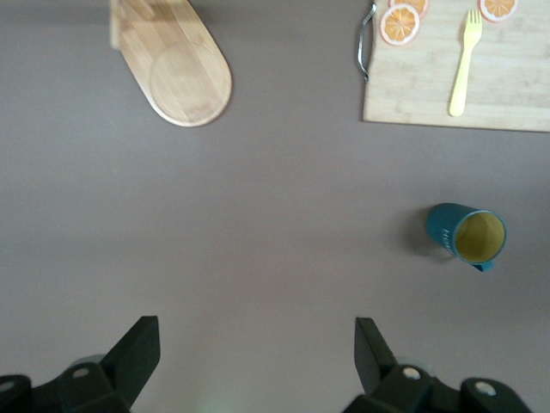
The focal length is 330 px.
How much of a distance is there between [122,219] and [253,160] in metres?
0.248

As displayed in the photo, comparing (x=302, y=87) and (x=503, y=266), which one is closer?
(x=302, y=87)

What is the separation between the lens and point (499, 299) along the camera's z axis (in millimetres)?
612

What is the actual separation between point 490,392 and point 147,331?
122 mm

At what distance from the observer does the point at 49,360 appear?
61.5cm

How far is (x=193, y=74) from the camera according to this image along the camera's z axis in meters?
0.520

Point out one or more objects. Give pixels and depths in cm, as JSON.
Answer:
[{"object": "cup", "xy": [467, 234], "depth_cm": 56.8}]

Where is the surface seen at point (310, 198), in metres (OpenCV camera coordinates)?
(0.056, -0.020, 0.570)

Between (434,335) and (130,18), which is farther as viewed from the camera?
(434,335)

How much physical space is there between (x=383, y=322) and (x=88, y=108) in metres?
0.630

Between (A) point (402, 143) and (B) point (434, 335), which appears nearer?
(A) point (402, 143)

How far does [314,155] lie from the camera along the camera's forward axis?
0.557 meters

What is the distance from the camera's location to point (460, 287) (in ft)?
1.990

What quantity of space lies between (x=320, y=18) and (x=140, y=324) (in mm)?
530

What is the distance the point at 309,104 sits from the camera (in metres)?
0.542

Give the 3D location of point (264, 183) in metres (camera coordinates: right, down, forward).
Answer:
(-0.023, -0.045, 0.564)

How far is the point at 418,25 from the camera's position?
1.651 feet

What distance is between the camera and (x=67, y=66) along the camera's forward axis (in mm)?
523
